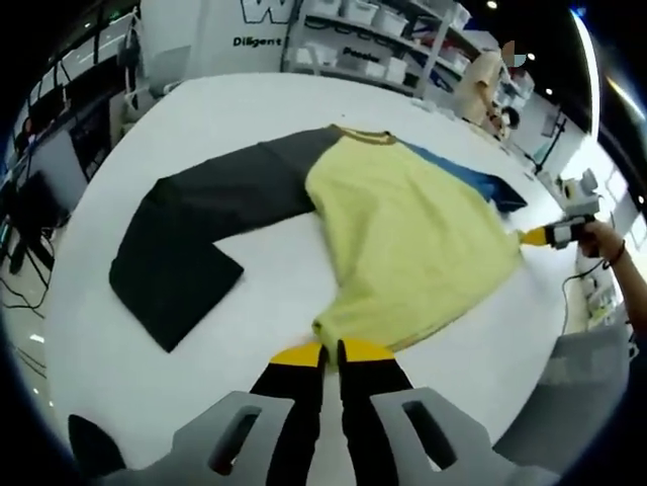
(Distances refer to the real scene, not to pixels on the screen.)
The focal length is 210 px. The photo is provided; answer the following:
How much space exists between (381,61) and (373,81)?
323 mm

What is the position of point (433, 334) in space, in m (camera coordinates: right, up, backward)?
(0.090, -0.079, -0.155)

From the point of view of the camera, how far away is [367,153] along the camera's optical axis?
0.988ft

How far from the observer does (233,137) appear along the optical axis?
277 mm

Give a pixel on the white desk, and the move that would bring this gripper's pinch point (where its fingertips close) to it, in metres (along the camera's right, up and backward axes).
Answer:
(234, 101), offset (-0.215, 0.376, -0.260)

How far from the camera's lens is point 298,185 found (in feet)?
0.74

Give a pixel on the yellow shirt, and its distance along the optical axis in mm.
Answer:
(414, 239), 210 mm

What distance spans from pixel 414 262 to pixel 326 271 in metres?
0.09

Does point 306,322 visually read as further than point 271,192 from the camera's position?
No

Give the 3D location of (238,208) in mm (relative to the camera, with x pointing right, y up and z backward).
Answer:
(-85, 33, -190)

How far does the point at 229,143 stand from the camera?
0.866ft

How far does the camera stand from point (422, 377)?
0.431 feet

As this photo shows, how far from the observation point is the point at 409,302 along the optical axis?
0.16 m

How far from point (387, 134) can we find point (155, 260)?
0.42 m

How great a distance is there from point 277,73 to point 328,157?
772mm

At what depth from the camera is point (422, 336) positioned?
0.490 feet

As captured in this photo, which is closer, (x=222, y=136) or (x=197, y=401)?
(x=197, y=401)

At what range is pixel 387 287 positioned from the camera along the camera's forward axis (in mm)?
161

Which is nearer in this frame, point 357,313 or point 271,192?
point 357,313
